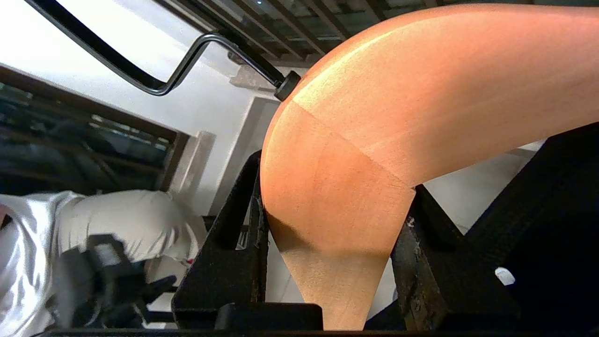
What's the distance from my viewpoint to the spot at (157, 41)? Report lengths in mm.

1142 millimeters

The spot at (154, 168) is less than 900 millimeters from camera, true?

no

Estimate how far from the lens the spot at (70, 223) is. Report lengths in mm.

829 millimeters

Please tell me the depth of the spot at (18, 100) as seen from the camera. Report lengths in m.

1.052 meters

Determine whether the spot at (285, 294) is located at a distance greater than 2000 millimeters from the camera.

no

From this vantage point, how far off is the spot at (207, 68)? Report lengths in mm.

1334 millimeters

